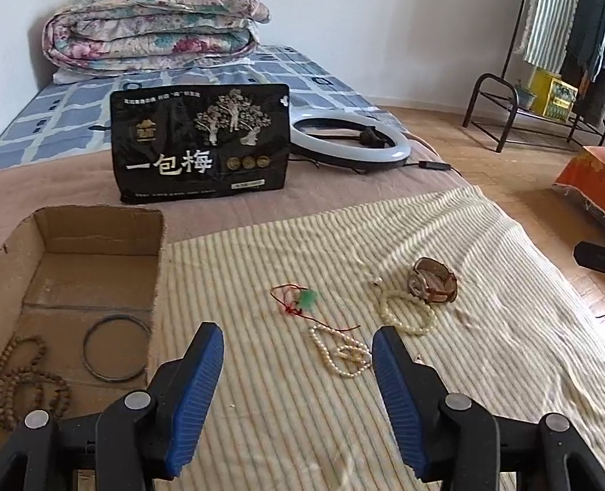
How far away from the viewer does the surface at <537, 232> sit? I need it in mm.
That's 1145 millimeters.
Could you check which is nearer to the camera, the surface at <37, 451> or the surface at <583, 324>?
The surface at <37, 451>, I think.
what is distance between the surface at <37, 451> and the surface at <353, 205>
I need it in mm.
The distance is about 474 millimeters.
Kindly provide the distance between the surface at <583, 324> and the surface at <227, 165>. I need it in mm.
I get 538 millimeters.
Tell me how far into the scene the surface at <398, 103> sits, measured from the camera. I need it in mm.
It's 1944 millimeters away.
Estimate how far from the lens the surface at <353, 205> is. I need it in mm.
Maybe 495 millimeters.
